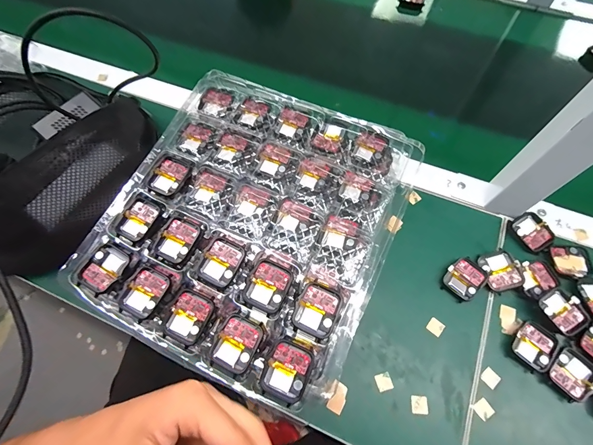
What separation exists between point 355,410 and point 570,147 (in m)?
0.315

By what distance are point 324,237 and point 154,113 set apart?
13.12 inches

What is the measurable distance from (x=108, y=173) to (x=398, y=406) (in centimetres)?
41.2

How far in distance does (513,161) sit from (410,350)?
0.242 m

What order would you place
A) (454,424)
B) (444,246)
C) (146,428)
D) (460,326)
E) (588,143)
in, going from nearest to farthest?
(146,428) < (588,143) < (454,424) < (460,326) < (444,246)

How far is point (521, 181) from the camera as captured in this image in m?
0.330

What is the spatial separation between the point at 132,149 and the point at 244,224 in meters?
0.191

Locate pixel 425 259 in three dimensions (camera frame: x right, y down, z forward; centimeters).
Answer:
(15.3, 4.4, 36.9)

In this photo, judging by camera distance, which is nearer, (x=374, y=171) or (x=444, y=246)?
(x=374, y=171)

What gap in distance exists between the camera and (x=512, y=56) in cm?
63.7

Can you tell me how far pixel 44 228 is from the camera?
0.341m

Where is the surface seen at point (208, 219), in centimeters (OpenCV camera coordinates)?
(-9.1, -0.3, 32.1)

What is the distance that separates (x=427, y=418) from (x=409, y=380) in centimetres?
3.5

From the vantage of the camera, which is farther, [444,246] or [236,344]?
[444,246]

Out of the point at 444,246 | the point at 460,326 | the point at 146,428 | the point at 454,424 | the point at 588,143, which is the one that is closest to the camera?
the point at 146,428

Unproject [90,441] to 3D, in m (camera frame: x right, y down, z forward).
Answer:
(-0.127, 0.134, 0.191)

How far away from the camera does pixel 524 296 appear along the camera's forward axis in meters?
0.345

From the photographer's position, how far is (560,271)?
34.7 cm

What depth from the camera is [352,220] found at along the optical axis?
1.024ft

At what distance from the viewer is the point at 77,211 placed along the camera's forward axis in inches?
14.11

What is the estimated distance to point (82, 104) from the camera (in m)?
0.384

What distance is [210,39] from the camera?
1.163 meters

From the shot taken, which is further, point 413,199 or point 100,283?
point 413,199
